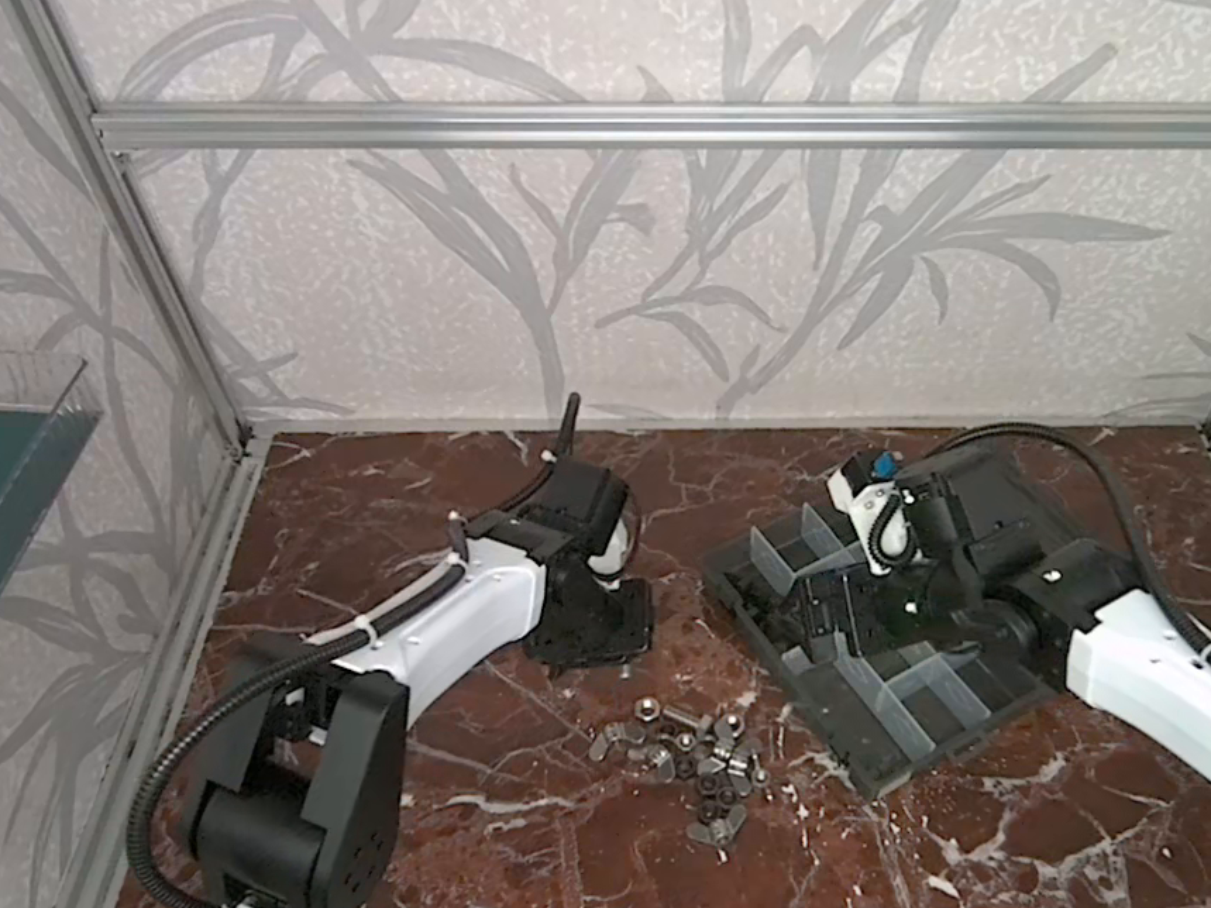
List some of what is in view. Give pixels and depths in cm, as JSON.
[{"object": "pile of screws and nuts", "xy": [707, 753], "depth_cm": 96.1}]
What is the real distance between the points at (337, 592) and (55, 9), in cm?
57.8
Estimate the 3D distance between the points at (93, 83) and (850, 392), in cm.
83.7
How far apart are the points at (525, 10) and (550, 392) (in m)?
0.454
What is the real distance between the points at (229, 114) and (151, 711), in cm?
58.4
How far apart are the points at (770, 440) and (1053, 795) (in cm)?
50.7
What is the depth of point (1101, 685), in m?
0.576
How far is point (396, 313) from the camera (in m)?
1.157
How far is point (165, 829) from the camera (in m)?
0.928
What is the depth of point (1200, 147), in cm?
101.6
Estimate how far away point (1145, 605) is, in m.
0.577
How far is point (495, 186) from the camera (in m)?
1.040
